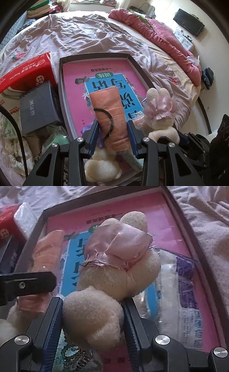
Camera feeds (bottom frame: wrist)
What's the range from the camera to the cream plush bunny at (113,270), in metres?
It's 0.121 m away.
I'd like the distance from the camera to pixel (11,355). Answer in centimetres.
I'd estimate 6.8 cm.
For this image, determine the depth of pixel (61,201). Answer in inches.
16.5 in.
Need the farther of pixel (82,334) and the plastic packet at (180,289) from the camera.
The plastic packet at (180,289).
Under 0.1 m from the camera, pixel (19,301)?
No
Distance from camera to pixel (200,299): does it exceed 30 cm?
No
